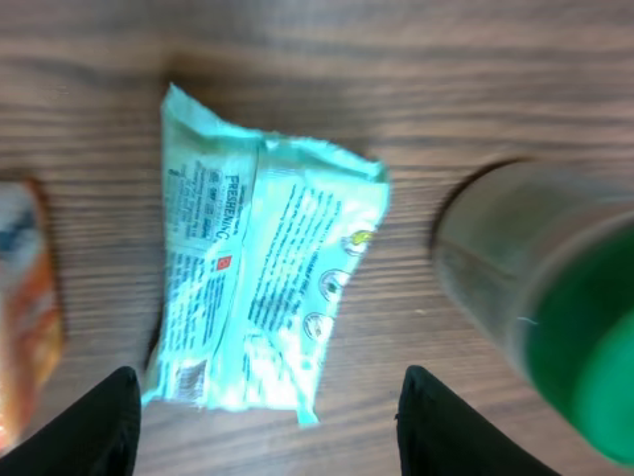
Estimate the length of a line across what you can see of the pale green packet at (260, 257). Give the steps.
Physical size ≈ 6.2 cm
Edges: (166, 246), (352, 269)
Size in pixels = √((352 - 166)² + (269 - 246)²) = 187 px
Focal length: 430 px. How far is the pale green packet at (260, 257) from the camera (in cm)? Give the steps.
Distance = focal length · physical size / size in pixels = 430 · 6.2 / 187 = 14.3 cm
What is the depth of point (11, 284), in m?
0.13
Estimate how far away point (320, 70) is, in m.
0.15
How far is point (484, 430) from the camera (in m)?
0.07
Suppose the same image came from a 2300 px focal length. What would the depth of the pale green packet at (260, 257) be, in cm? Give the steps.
Distance = focal length · physical size / size in pixels = 2300 · 6.2 / 187 = 76.3 cm
